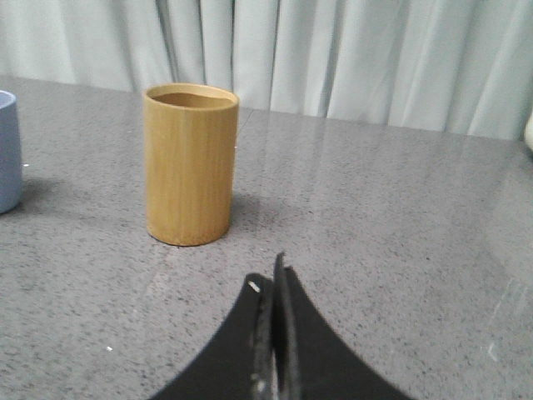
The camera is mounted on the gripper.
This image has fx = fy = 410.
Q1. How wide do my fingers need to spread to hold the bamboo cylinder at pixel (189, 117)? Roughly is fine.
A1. 8 cm

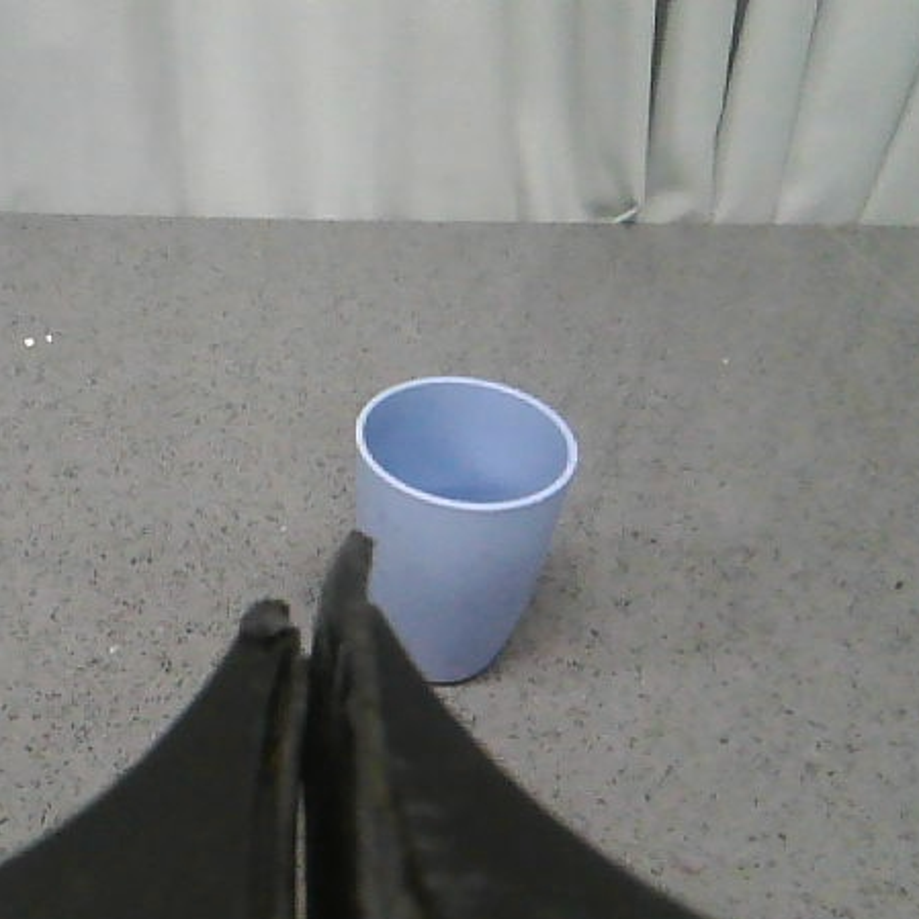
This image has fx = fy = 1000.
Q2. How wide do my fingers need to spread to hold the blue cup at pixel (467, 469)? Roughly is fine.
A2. 7 cm

